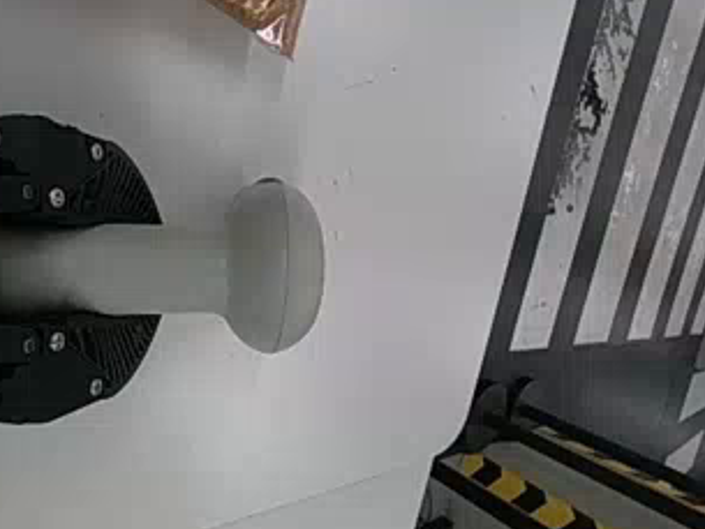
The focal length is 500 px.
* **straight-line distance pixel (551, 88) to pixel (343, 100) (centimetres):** 24
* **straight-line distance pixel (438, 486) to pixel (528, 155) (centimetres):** 195
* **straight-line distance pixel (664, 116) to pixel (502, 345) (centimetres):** 176
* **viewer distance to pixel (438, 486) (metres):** 2.09
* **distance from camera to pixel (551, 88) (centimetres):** 43
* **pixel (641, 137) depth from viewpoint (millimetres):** 2760
